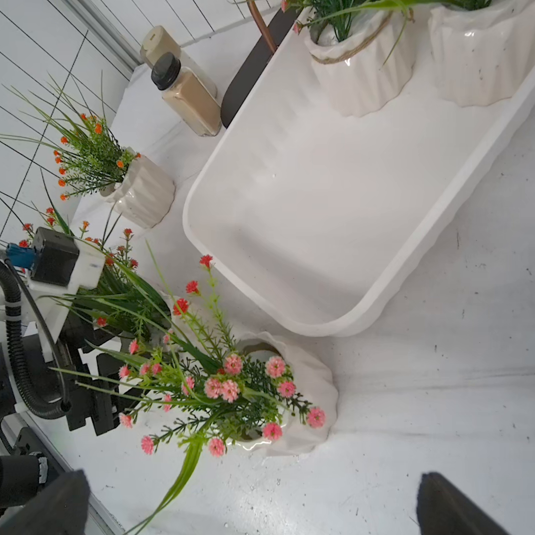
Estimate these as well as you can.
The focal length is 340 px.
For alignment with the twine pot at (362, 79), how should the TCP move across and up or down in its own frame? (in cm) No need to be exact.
right 10 centimeters and up 12 centimeters
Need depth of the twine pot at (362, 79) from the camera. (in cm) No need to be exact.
32 centimeters
